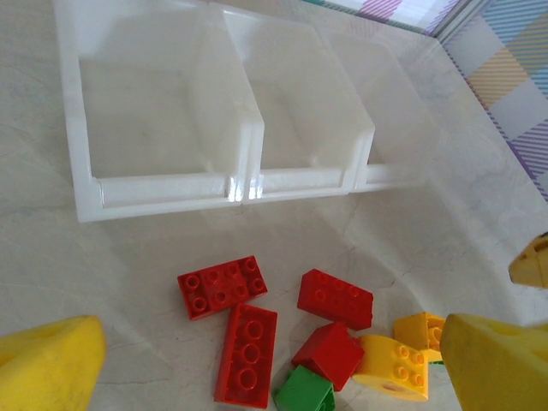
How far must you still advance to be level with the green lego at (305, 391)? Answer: 8.4 cm
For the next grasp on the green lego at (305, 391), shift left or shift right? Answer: right
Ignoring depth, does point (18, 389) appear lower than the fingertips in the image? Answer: yes
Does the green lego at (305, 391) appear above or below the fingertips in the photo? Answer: below
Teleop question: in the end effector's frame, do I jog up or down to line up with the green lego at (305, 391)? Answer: down
